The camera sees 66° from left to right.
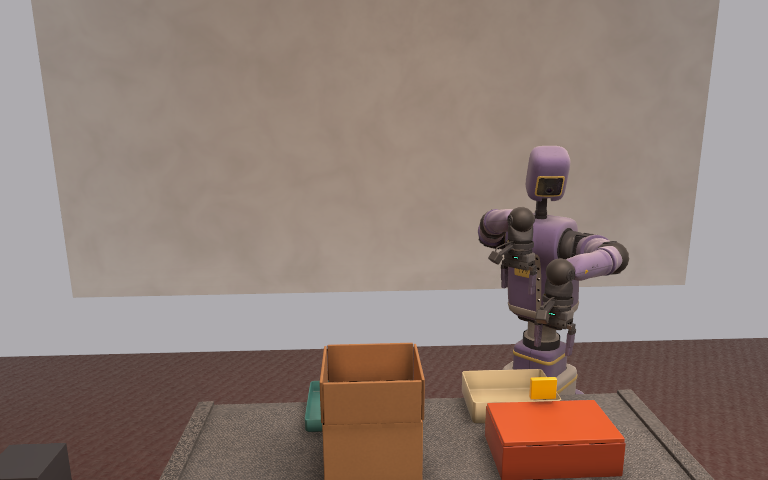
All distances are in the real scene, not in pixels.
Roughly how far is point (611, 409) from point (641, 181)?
3.42 meters

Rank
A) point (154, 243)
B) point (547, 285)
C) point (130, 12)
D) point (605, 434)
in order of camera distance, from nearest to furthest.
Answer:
point (605, 434)
point (547, 285)
point (130, 12)
point (154, 243)

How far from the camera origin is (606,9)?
422.0 cm

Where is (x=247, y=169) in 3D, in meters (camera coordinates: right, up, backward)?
(-1.006, 0.519, -4.379)

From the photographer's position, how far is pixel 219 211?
4.45 meters

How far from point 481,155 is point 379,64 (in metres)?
1.00

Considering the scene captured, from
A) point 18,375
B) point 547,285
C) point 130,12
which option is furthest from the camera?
point 130,12

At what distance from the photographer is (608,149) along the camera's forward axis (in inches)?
175.73

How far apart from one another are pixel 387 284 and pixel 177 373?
1.82 metres

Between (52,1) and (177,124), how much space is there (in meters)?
1.13

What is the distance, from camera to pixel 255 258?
4.54 m

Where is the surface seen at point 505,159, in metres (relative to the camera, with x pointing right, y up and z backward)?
(0.909, 0.602, -4.447)

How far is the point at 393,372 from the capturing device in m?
1.35

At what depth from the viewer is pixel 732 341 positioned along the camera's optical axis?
12.090 ft

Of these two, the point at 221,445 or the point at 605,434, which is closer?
the point at 605,434

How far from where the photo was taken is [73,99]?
165.56 inches

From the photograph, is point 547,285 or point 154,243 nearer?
point 547,285

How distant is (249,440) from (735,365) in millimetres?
3037

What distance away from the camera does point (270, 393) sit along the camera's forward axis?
10.129ft

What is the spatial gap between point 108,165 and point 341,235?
176.9 centimetres

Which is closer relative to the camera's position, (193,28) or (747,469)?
(747,469)

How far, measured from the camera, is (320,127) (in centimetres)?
432.9

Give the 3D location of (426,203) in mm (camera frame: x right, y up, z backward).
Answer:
(322, 276, -4501)
